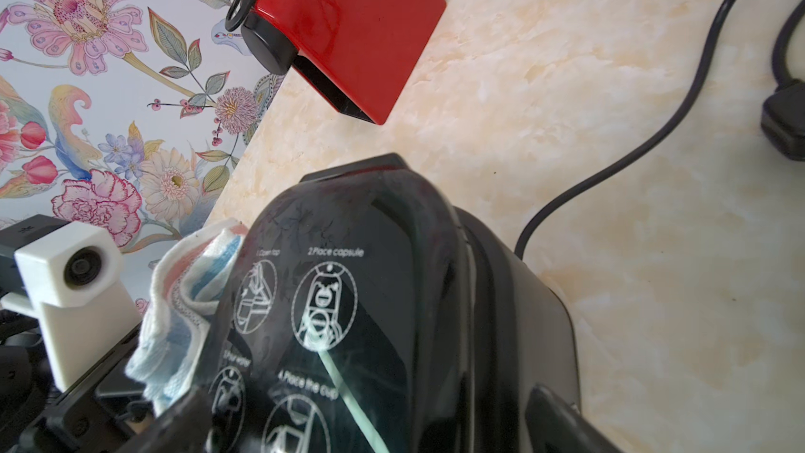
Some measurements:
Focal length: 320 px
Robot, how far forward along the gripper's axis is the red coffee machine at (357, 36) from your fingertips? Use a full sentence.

Along where the gripper points, the separation between its tips and the red coffee machine at (357, 36) is 36.3 cm.

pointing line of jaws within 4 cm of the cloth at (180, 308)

No.

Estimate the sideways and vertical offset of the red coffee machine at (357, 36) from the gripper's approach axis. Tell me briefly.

Move 1.6 cm to the left and 10.5 cm up.

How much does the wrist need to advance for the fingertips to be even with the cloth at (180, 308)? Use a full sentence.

Moving straight along its axis, the tool tip reaches the level of the cloth at (180, 308) after 4.9 cm.

